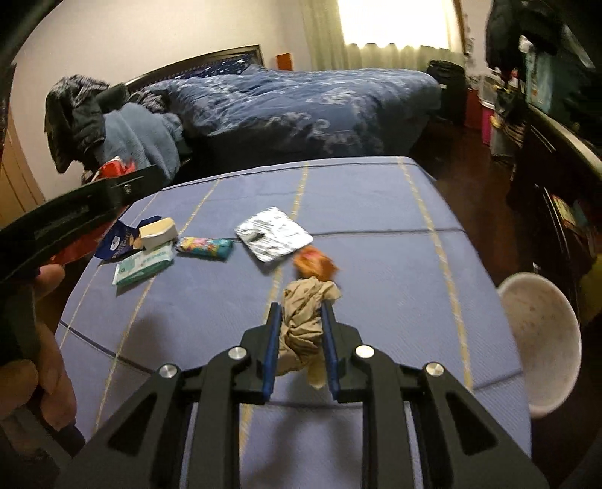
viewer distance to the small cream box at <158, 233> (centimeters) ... 25.1
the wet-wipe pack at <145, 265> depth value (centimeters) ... 23.2
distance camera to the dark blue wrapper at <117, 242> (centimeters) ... 28.8
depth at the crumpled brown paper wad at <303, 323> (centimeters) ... 10.7
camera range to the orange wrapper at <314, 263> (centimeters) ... 18.9
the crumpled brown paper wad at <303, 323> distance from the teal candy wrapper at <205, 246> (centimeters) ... 17.6
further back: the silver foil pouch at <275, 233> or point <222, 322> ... silver foil pouch at <275, 233>
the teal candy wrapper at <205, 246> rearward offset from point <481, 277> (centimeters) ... 7.2
